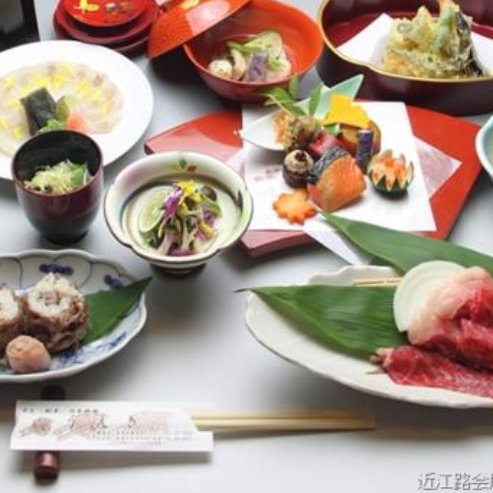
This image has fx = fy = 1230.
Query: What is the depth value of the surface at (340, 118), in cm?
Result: About 116.0 cm.
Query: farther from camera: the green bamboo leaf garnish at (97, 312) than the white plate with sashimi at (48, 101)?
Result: Nope.
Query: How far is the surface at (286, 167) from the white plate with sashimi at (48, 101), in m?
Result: About 0.239 m.
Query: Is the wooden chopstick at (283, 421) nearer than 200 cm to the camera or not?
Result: Yep.
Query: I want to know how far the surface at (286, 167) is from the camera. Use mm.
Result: About 1130 mm.
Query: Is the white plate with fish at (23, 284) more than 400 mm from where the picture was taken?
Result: Yep.
